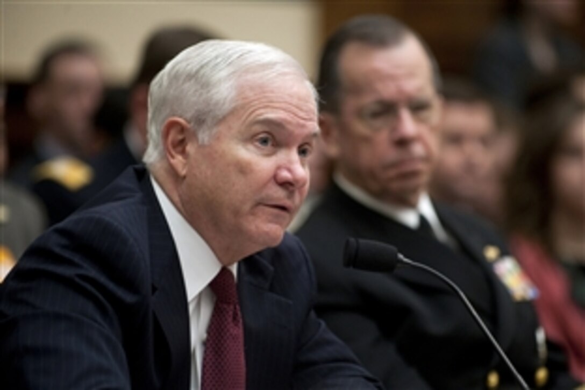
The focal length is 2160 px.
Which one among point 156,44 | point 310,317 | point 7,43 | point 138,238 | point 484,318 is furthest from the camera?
point 7,43

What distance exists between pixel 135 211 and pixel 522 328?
1778 mm

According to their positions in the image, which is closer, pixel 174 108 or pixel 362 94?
pixel 174 108

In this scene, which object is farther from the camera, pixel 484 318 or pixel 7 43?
pixel 7 43

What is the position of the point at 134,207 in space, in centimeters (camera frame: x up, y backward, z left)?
(-2, -345, 25)

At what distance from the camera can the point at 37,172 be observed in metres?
8.21

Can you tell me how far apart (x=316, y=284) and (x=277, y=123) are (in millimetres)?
741

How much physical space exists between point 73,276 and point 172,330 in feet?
1.16

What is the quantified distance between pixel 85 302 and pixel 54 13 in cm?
707

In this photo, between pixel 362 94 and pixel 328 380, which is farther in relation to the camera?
pixel 362 94

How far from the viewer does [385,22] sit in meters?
5.18

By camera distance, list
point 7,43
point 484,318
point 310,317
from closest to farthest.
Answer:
point 310,317, point 484,318, point 7,43

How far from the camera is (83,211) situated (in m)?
3.41

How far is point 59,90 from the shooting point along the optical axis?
31.9ft

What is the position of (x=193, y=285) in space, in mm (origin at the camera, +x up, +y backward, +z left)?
(-151, -3600, 166)

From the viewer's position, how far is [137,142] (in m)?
6.67

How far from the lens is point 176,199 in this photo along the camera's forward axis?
11.9 ft

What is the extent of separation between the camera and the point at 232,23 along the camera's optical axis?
33.7 feet

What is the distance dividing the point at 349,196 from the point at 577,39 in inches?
270

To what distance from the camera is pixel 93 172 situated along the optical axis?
6840mm

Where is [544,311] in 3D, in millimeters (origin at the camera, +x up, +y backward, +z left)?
(-333, -6176, -721)

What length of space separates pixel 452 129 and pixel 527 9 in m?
2.49

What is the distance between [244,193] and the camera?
3.52m
